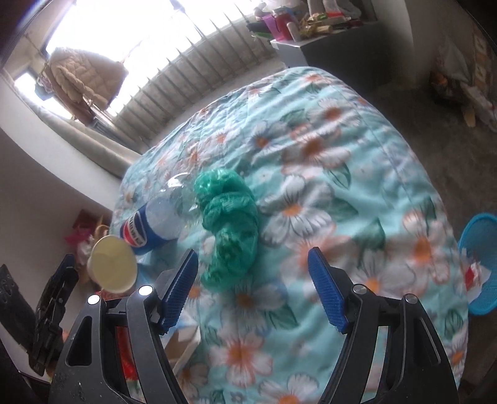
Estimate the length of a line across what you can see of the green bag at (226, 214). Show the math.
Real span ≈ 10.5 cm
Endpoints: (223, 168), (233, 285)
Span in the image = sqrt((233 - 223)^2 + (285 - 168)^2) = 117 px
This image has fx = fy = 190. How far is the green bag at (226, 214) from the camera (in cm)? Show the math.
Distance = focal length * real span / span in the image = 190 * 10.5 / 117 = 17.1 cm
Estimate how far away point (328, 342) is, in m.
0.110
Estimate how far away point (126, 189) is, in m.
0.409
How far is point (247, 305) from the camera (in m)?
0.156
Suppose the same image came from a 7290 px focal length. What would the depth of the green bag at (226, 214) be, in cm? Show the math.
Distance = focal length * real span / span in the image = 7290 * 10.5 / 117 = 654.2 cm
